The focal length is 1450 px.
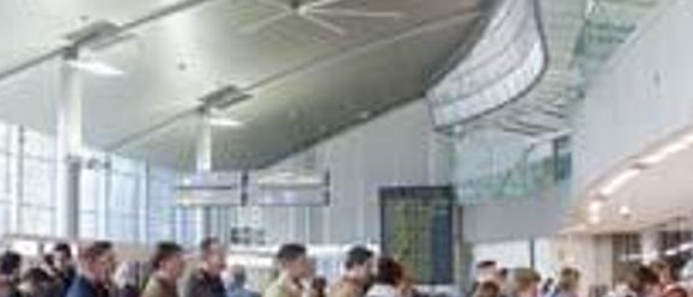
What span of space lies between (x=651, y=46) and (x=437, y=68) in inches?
923

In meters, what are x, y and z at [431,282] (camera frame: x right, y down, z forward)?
(1.62, 2.54, 27.66)

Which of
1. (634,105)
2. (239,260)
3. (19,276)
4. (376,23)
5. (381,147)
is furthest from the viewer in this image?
(381,147)

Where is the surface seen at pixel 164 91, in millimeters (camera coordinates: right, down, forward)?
(-3528, -1102, 28183)

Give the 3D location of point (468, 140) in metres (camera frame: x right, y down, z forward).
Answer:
(3.60, -0.23, 43.08)

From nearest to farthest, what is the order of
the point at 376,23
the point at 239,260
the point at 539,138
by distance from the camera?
the point at 239,260 → the point at 376,23 → the point at 539,138

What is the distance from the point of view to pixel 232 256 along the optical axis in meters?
23.6

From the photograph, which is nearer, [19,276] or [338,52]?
[19,276]

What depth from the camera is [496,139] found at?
40.0 m

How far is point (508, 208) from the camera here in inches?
1533

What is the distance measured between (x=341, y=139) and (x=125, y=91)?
1970cm

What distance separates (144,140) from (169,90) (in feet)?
15.1

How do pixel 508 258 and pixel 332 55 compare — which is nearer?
pixel 332 55

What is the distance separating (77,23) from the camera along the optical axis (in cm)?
2083

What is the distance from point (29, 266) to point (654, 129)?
689 centimetres

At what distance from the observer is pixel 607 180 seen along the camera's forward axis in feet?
67.8

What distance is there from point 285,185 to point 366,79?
881cm

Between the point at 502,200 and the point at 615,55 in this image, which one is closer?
the point at 615,55

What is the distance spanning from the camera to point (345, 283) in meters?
8.99

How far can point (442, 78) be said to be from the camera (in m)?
40.4

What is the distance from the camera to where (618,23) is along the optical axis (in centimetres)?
1695

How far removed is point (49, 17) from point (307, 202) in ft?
31.4

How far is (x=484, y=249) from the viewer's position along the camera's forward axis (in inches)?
1598
